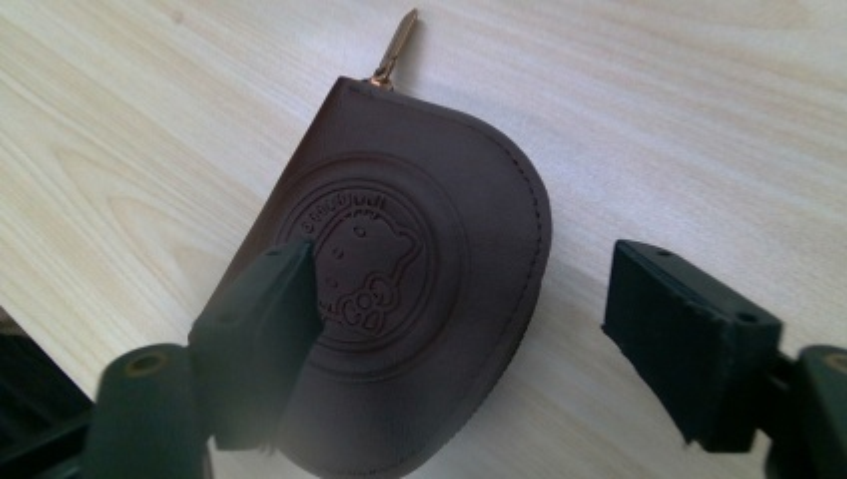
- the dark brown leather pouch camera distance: 12 cm
